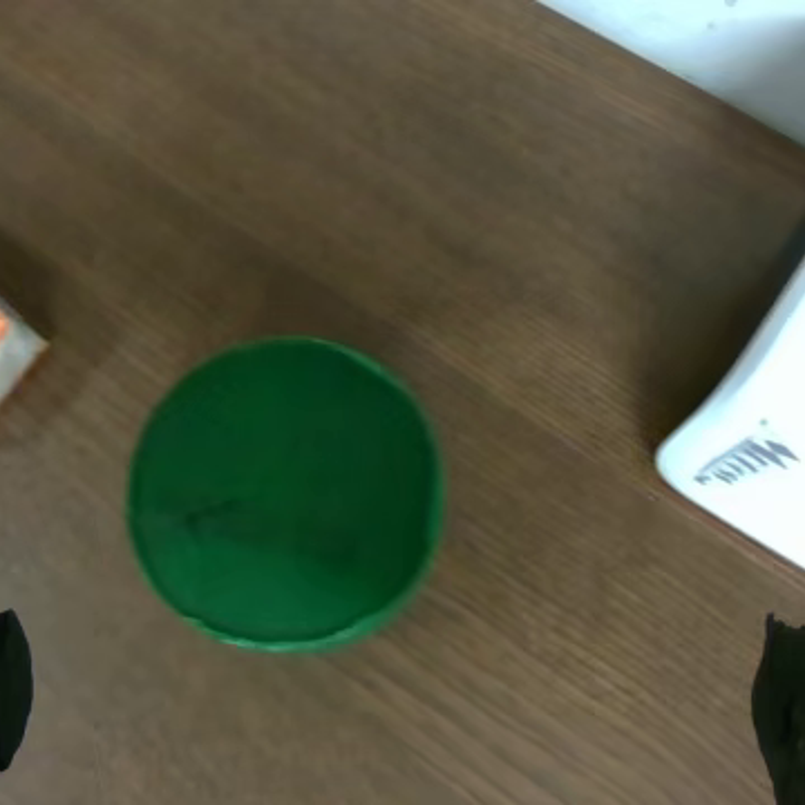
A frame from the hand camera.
Is the green lid still farther away than 8 cm along the line the tool tip is pointing? (Y/N)
N
Looking at the image, how far left or right of the fingertips is the green lid? Tell me briefly.
For the green lid: 1.9 cm to the left.
